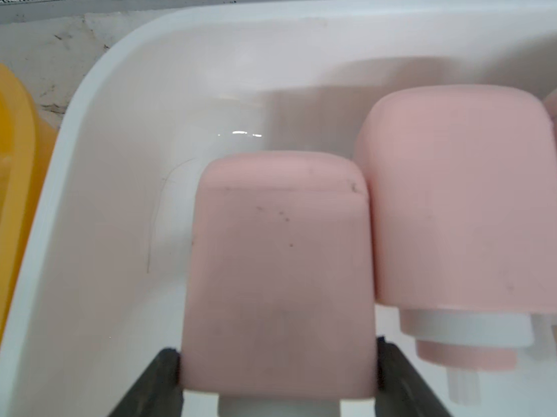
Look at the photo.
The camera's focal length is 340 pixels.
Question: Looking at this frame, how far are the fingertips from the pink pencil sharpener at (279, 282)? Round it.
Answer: About 3 centimetres straight-line.

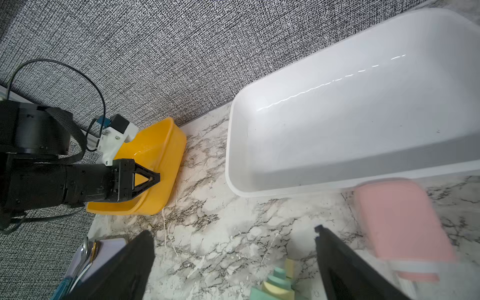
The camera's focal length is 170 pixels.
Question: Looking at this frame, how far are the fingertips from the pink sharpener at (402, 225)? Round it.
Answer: About 16 centimetres straight-line.

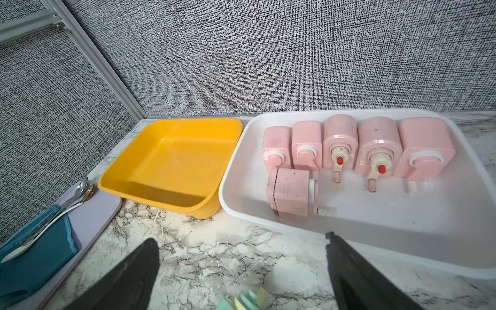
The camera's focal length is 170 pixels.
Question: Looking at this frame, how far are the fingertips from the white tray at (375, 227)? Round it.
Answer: About 28 centimetres straight-line.

